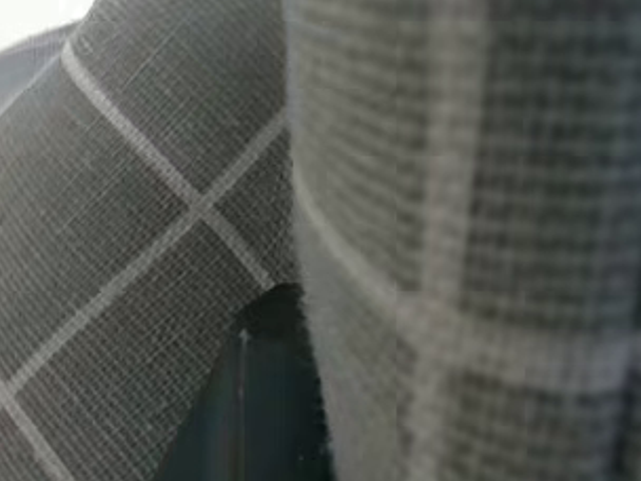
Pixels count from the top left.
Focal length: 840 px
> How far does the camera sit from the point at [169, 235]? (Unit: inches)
About 3.9 in.
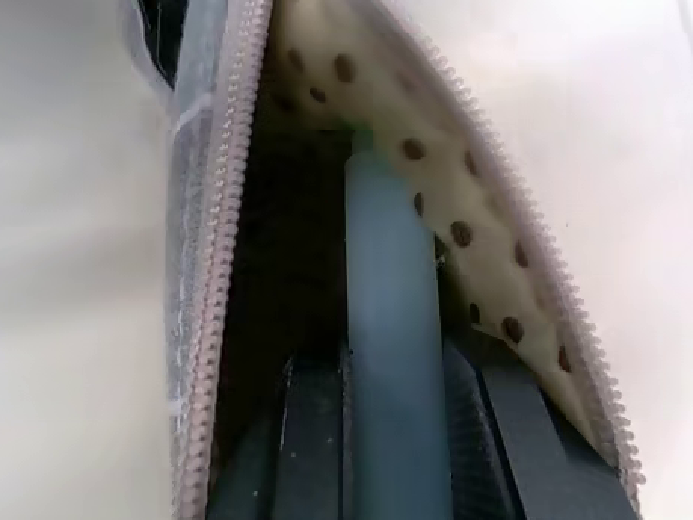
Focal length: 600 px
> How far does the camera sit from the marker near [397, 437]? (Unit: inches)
About 3.1 in.
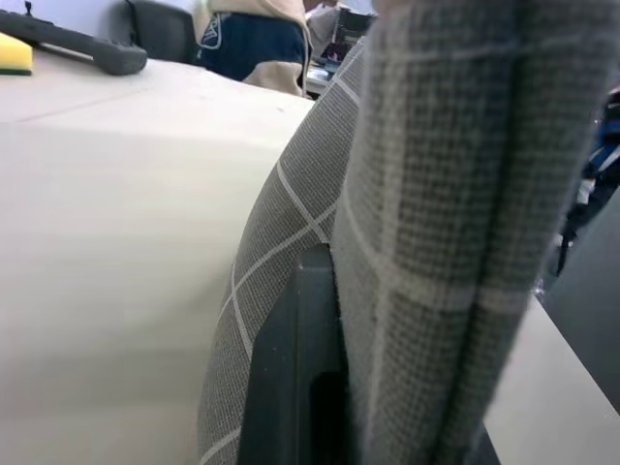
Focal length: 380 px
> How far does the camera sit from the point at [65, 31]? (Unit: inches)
About 19.5 in.
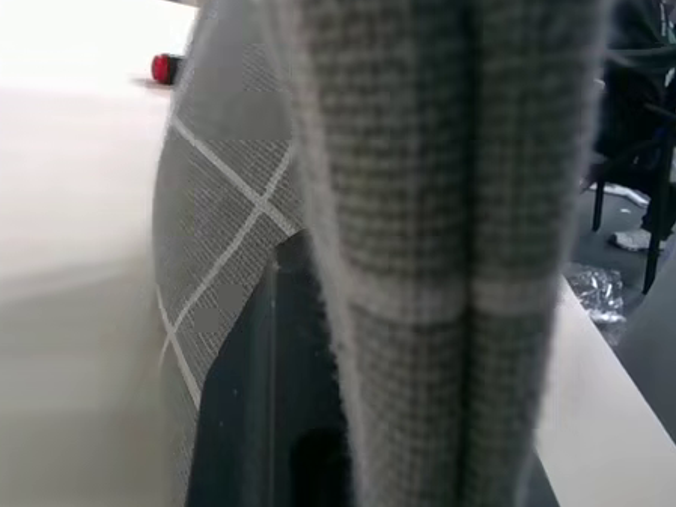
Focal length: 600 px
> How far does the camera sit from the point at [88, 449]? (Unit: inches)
About 4.9 in.
